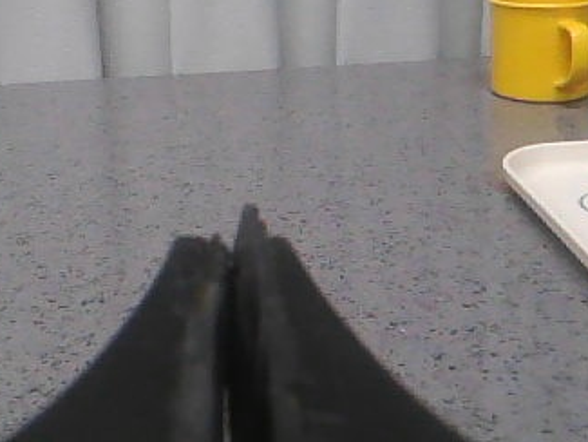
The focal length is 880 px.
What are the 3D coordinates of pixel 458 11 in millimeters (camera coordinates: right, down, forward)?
(136, -172, 727)

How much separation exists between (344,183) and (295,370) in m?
0.39

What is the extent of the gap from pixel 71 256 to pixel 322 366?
33.3cm

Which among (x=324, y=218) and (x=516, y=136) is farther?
(x=516, y=136)

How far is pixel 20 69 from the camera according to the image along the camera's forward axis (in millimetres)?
690

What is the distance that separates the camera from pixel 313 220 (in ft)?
1.42

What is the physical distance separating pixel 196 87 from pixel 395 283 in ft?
1.14

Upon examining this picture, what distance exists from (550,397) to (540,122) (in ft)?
0.97

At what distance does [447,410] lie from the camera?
29.5 cm

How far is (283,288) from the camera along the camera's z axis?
103mm

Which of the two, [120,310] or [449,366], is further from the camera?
[120,310]

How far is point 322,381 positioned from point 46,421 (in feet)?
0.08

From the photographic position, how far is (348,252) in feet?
1.31

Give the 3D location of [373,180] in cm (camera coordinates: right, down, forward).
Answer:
(4.2, -2.2, 47.9)

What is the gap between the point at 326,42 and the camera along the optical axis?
0.72 meters

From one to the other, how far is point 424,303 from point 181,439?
29.2 centimetres

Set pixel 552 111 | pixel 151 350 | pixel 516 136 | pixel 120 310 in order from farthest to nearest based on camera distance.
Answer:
pixel 552 111, pixel 516 136, pixel 120 310, pixel 151 350

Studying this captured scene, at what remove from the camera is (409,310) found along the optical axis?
0.35 meters

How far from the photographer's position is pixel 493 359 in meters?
0.32

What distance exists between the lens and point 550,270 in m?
0.38

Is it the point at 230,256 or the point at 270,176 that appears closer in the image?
the point at 230,256

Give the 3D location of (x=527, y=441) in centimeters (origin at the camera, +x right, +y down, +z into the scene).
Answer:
(6.9, 6.4, 28.2)

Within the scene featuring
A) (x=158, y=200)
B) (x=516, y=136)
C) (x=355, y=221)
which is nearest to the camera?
(x=355, y=221)
